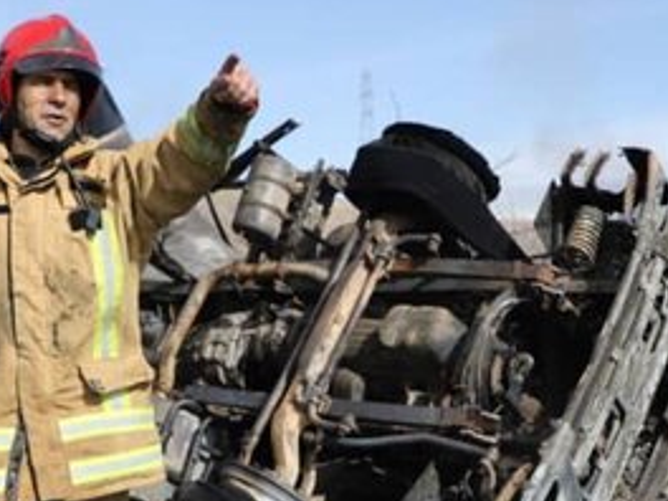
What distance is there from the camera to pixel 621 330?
5.44m

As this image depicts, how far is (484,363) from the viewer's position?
5.37m

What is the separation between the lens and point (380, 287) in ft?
19.4

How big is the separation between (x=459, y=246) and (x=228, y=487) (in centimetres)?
178

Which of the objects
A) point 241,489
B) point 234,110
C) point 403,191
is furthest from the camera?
point 403,191

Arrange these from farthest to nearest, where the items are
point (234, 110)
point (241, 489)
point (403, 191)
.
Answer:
point (403, 191), point (241, 489), point (234, 110)

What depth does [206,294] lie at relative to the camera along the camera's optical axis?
6.30 meters

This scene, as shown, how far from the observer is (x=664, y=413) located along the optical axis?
6475mm

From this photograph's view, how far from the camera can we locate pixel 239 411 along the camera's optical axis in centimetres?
562

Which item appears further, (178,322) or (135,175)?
(178,322)

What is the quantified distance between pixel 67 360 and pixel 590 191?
356cm

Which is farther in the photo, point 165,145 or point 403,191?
point 403,191

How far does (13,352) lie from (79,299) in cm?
19

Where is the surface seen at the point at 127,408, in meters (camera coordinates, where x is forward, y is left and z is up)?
(3.07, 0.48, -0.37)

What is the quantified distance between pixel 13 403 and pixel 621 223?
12.1 feet

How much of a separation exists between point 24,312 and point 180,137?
0.52m

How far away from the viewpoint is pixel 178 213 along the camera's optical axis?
313 centimetres

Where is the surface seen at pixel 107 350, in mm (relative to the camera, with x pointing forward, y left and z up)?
(3042, 520, -230)

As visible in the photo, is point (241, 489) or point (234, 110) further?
point (241, 489)

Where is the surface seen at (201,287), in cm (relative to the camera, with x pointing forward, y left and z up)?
(628, 63, -18)

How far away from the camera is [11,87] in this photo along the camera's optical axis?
10.0ft

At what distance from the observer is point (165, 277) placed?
688cm

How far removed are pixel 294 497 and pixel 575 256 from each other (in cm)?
175
